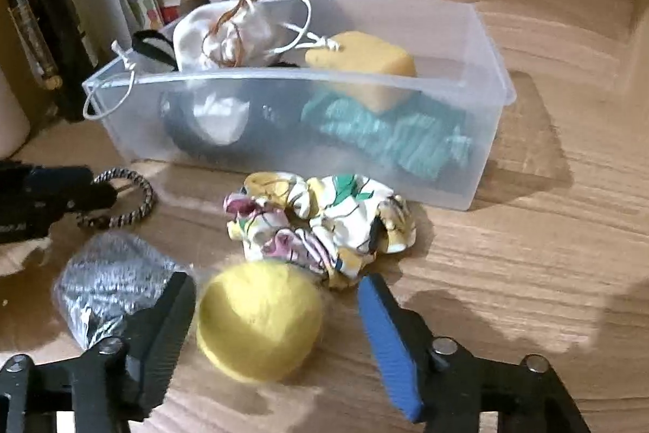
Input: Reading across the image the way English is read, which one comes later, the dark wine bottle at (38, 2) or the floral scrunchie?
Output: the floral scrunchie
Input: A caption banner slides in from one edge of the photo. From which edge, top or bottom, must it come to cover the floral scrunchie before the yellow felt ball?
Output: top
Input: Suppose the dark wine bottle at (38, 2) and the yellow felt ball traded spots. Would the dark wine bottle at (38, 2) then be farther from the camera than the yellow felt ball?
Output: no
Input: If this image were rotated 180 degrees, on which side of the dark wine bottle at (38, 2) would the floral scrunchie be, right or left?
Output: left
Input: If a horizontal line swept down the image from its top edge, which would it touch first, the yellow felt ball or the dark wine bottle at (38, 2)?
Output: the dark wine bottle
